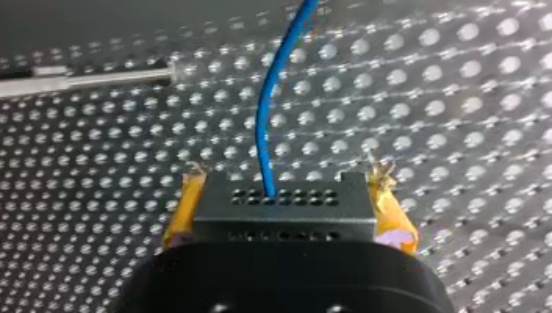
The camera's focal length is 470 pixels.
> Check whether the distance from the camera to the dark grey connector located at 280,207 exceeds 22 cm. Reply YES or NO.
NO
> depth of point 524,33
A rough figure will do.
Depth: 25 cm.
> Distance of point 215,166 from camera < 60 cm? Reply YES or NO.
YES
